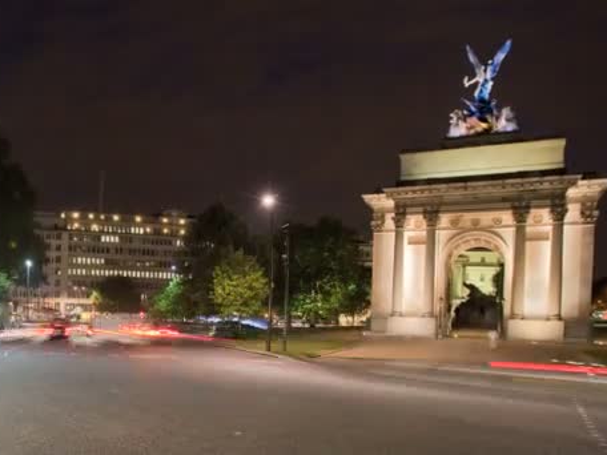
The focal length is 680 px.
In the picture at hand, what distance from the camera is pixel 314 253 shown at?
69.5 metres

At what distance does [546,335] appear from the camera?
42432mm

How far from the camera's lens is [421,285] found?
48237 millimetres

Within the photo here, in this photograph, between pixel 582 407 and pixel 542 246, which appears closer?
pixel 582 407

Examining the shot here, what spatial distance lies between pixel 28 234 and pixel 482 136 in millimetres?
48459

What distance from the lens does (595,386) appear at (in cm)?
2285

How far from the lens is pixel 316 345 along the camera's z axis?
41.8 metres

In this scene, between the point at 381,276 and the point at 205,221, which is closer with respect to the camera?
the point at 381,276

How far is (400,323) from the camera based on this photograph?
47.8m

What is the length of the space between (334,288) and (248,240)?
16.1 m

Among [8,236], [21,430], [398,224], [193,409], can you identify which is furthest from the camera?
[8,236]

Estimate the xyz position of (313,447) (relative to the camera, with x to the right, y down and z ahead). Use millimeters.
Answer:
(163, 3552, 10937)

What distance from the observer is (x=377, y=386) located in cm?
2070

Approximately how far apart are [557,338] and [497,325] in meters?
6.79

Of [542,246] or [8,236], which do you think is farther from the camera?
[8,236]

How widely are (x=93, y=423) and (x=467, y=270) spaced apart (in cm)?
4684

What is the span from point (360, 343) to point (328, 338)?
6.37m

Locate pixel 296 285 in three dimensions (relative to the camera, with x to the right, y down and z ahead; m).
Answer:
(-0.75, 6.05, 70.86)

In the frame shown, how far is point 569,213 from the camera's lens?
44.2m

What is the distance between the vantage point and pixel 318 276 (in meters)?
69.4

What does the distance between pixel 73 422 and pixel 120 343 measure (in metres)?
32.5

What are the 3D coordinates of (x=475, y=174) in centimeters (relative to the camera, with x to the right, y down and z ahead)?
(1227, -374, 4795)

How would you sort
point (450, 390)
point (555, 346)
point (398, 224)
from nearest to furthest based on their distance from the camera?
point (450, 390), point (555, 346), point (398, 224)
